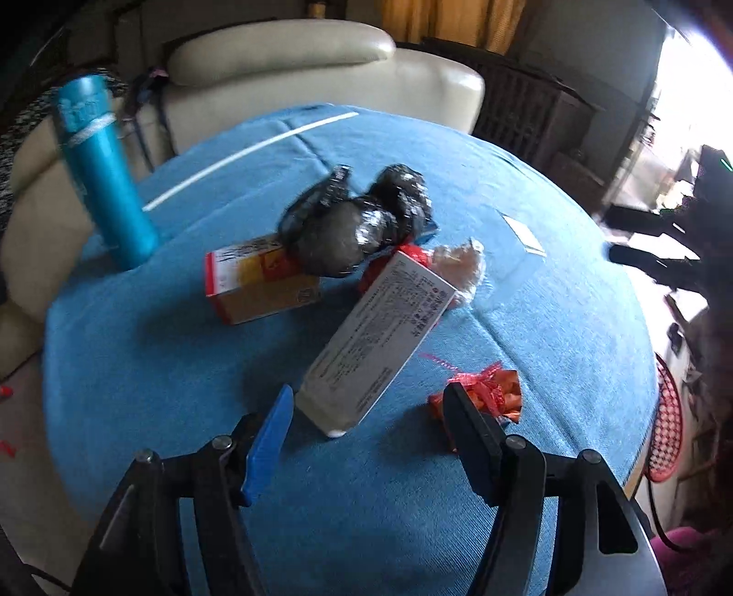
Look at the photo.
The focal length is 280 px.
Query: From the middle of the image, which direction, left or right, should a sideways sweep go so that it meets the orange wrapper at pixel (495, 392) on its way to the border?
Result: right
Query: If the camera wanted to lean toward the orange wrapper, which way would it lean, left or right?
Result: right
